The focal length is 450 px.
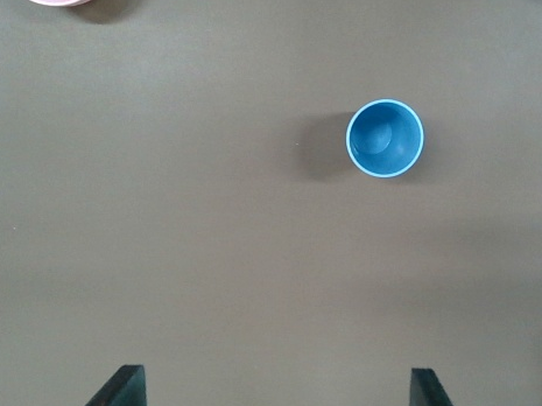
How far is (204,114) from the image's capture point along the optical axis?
56.7 cm

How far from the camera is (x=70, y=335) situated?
646mm

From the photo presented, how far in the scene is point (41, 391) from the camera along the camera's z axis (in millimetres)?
670

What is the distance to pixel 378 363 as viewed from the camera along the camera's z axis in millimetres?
614

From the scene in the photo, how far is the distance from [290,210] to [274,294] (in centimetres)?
11.8

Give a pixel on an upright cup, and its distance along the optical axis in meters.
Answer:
(385,139), 0.546 meters

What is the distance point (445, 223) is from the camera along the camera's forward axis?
0.566m

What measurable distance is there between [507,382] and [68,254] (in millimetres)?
632

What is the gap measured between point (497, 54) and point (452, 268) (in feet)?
0.897

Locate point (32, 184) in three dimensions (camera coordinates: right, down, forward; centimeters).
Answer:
(-30.5, -2.3, 60.6)

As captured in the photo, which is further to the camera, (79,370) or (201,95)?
(79,370)

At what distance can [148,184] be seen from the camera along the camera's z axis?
59.2 cm

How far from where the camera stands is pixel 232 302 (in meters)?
0.615

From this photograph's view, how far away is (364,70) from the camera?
0.539 m

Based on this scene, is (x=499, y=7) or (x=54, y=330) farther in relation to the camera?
(x=54, y=330)

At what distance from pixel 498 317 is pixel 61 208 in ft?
1.970

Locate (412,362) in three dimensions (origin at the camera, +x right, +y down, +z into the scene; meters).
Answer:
(0.197, 0.223, 0.610)

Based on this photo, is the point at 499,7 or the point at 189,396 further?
the point at 189,396
